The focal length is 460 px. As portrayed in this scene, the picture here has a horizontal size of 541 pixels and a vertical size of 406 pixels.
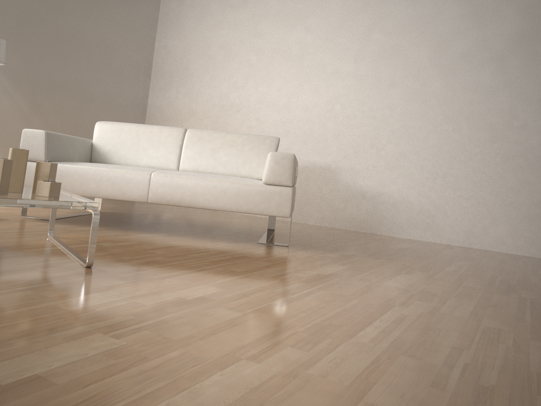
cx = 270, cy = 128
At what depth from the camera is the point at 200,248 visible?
250 centimetres

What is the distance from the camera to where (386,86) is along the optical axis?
441 cm

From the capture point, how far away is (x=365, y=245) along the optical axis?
3366mm

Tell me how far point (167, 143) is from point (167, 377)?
106 inches

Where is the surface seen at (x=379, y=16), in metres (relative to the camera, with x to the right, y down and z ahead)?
(1.07, -1.11, 4.56)

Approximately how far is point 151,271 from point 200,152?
5.61 ft

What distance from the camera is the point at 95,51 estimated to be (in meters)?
5.19

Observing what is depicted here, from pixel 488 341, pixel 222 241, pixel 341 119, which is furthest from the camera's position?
pixel 341 119

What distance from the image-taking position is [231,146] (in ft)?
11.5

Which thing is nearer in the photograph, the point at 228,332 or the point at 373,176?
the point at 228,332

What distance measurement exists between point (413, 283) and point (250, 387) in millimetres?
1410

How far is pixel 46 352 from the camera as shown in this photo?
981mm

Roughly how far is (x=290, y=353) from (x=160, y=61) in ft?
17.1

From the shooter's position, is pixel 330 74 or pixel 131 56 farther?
pixel 131 56

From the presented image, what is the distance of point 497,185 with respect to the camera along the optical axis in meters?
3.84

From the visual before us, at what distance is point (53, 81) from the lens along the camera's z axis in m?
4.75

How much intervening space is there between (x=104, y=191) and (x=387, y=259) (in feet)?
5.84

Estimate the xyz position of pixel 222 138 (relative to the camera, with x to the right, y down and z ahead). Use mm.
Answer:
(-370, 75, 3537)

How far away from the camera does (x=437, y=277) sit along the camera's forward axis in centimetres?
232

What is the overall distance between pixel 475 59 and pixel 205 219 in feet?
9.06

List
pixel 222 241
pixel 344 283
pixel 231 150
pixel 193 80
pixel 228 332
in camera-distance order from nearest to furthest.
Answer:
pixel 228 332 < pixel 344 283 < pixel 222 241 < pixel 231 150 < pixel 193 80

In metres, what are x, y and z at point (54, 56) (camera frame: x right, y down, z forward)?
(-2.22, -0.75, 4.75)

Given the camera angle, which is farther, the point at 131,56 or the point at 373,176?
the point at 131,56
